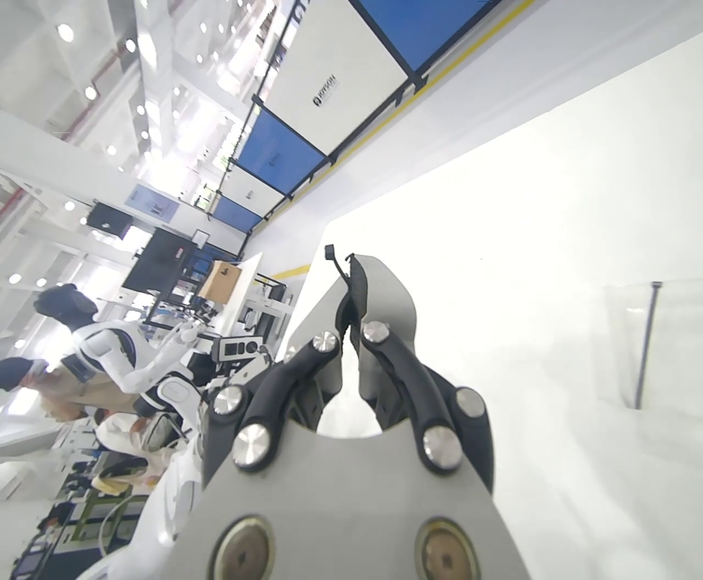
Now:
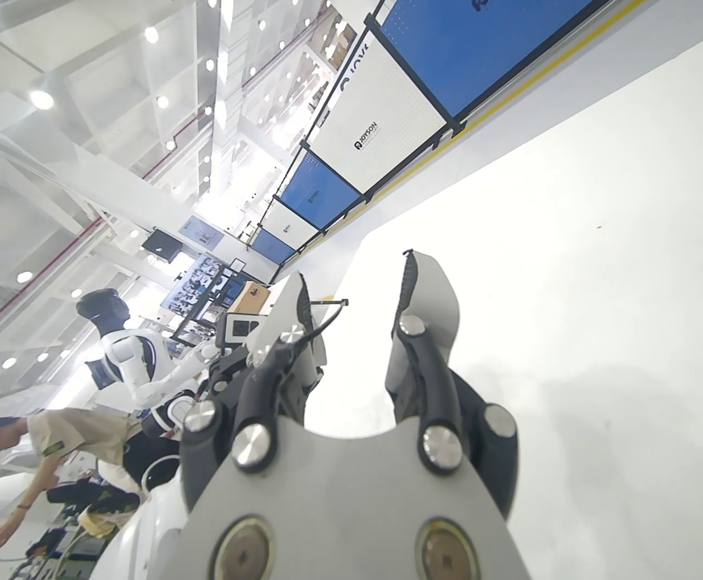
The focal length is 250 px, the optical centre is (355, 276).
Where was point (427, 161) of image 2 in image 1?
[390, 119]
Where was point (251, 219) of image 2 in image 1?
[207, 182]
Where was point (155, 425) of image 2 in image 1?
[146, 405]
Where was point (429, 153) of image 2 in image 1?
[392, 110]
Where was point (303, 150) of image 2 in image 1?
[256, 107]
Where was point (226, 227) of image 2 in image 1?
[179, 192]
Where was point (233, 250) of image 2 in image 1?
[193, 221]
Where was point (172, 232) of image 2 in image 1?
[117, 205]
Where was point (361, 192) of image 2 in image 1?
[325, 154]
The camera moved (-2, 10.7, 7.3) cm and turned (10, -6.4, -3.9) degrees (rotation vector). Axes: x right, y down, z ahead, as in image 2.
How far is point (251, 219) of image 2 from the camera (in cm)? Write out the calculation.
In image 1: (207, 182)
Lens distortion: small
Without the rotation = (207, 182) rotated by (-10, 6.4, 3.9) degrees = (253, 225)
Shift in y = 225 − 219 = 6 px, too small to triangulate
Depth by eye ≈ 568.8 cm
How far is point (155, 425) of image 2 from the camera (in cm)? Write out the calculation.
In image 1: (146, 405)
Lens distortion: too large to triangulate
Depth by eye ≈ 140.0 cm
